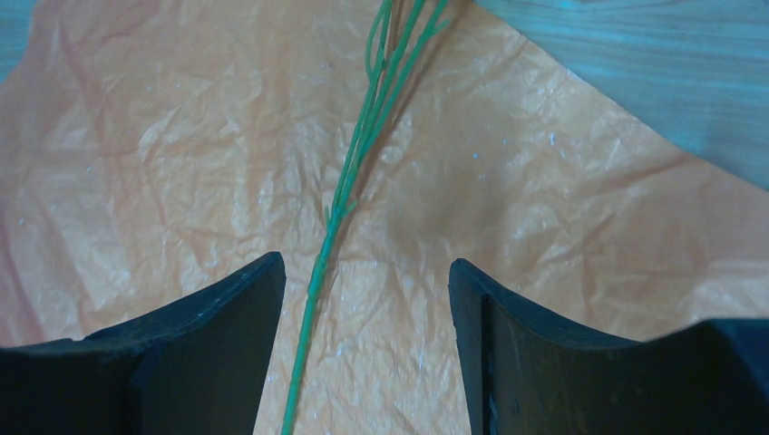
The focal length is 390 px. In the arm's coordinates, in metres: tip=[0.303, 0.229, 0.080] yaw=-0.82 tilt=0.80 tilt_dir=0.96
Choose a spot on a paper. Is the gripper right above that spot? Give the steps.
Paper: pixel (180, 103)
Going straight down, the gripper lands at: (395, 238)
Error right in the image ≈ -0.127 m
Error up in the image ≈ 0.076 m
Image right, in the arm's axes = (cos(yaw), sin(yaw)) = (cos(-0.82), sin(-0.82)) = (0.682, -0.731)
Image up, in the arm's axes = (-sin(yaw), cos(yaw)) = (0.731, 0.682)
Move = error right × image right + error up × image up = -0.127 × (0.682, -0.731) + 0.076 × (0.731, 0.682) = (-0.031, 0.145) m
New position = tip + move = (0.303, 0.229) + (-0.031, 0.145) = (0.272, 0.374) m
Length of the move = √((-0.031)² + 0.145²) = 0.148 m
Lined up (within 0.02 m)? 0.148 ≥ 0.02, so no
